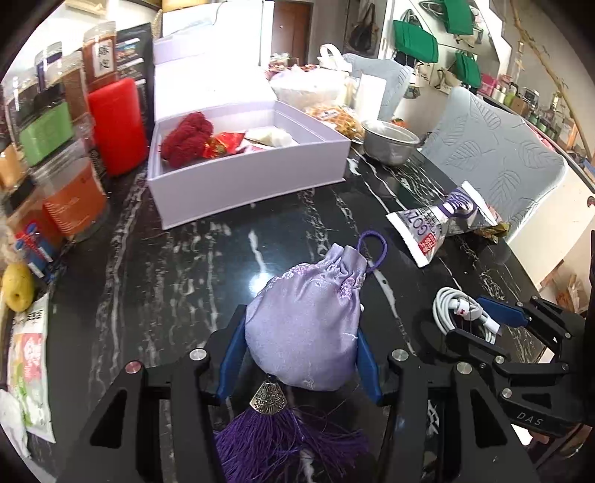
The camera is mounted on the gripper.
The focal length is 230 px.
Q1. Can you tell how far pixel <174, 358> is from the camera (m)? Return JSON.
A1. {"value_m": 0.127}

Q2. At what distance from the camera does the black marble desk located at <185, 268> appear (m)? Return JSON.
A2. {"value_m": 0.177}

Q3. Tell which is farther away: the lilac drawstring pouch located at <308, 323> or pixel <111, 201>. Return JSON.
A3. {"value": "pixel <111, 201>"}

Q4. What's the 3D distance the lilac drawstring pouch located at <308, 323> to the black marble desk located at <185, 268> (m)? Return JSON.
A4. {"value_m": 0.131}

